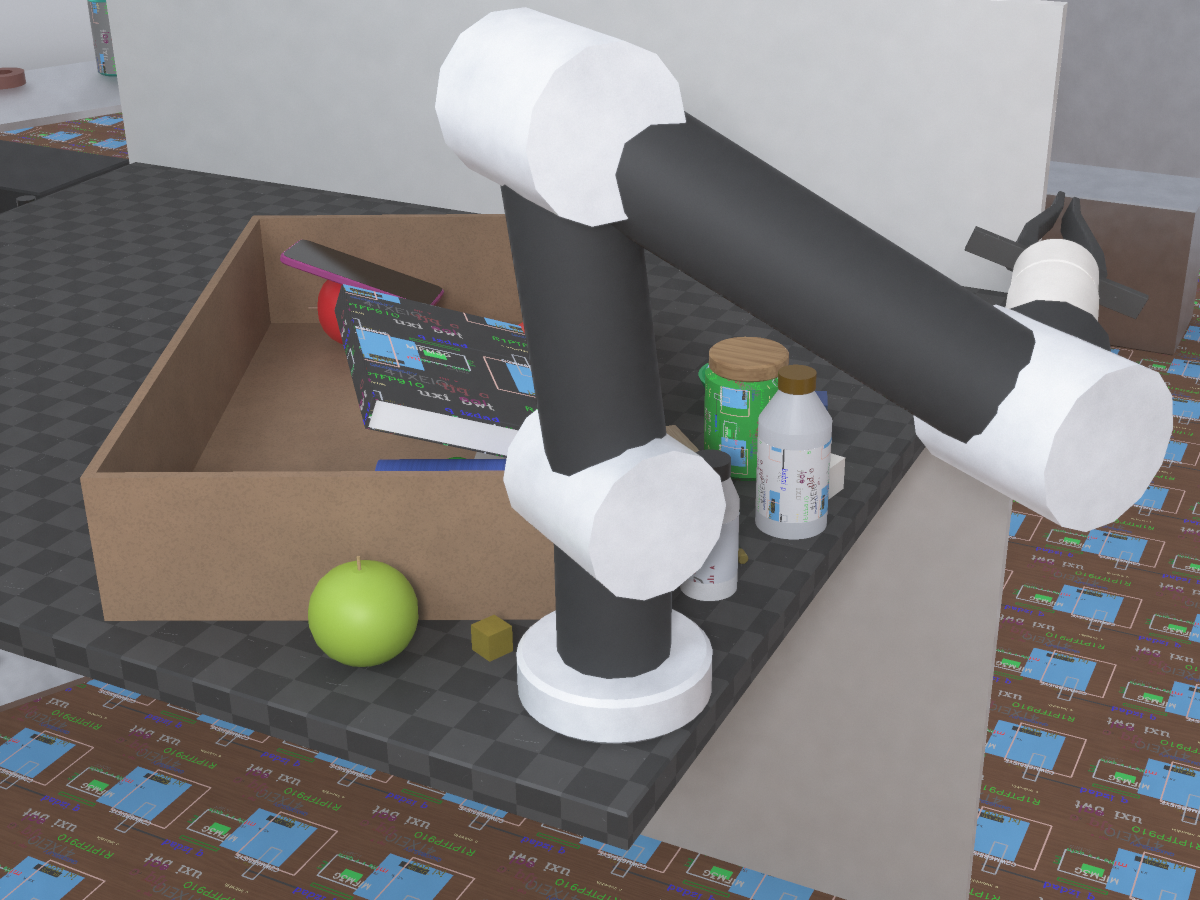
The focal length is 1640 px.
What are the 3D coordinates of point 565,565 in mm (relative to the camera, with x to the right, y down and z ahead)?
(-22, 75, 1066)

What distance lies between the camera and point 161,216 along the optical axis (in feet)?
6.891

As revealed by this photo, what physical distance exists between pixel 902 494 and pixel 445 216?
2.179 ft

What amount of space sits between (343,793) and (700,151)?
1.788 meters

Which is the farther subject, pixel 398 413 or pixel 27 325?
pixel 27 325

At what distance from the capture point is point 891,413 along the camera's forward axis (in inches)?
60.47

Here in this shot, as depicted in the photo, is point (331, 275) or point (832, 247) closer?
point (832, 247)

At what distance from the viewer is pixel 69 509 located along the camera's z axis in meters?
1.386

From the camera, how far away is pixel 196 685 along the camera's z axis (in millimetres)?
1155

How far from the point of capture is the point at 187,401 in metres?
1.424

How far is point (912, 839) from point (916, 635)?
316 millimetres

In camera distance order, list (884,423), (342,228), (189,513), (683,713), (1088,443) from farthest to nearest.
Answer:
(342,228), (884,423), (189,513), (683,713), (1088,443)

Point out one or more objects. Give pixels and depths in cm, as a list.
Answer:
- jar (740,397): 137.5 cm
- book (435,371): 129.6 cm

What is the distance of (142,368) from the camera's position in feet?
5.433

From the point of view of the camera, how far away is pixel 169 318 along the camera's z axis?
1.779m

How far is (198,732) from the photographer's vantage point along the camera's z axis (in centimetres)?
264.8

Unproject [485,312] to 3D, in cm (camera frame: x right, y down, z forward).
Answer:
(-12.2, -14.6, 174.5)

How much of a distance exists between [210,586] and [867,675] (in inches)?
43.86
